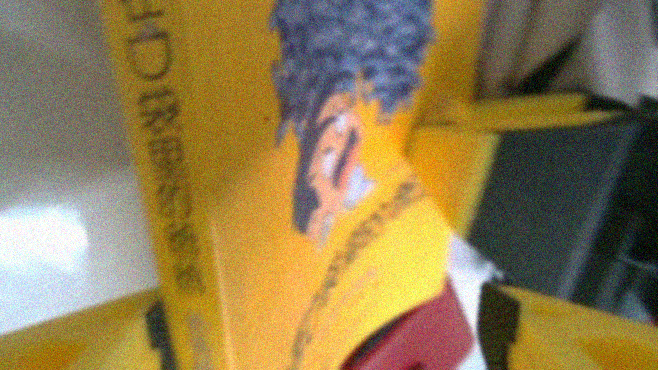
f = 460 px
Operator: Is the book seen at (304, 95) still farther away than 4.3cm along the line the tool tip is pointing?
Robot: No
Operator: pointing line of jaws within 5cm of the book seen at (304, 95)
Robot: Yes
